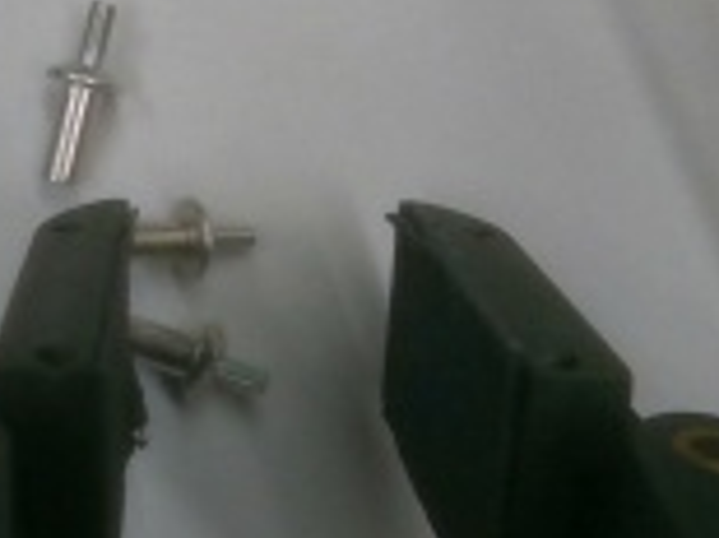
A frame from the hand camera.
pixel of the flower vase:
can't see any flower vase
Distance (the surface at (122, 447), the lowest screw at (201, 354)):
3.2 cm
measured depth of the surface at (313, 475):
11.6 cm
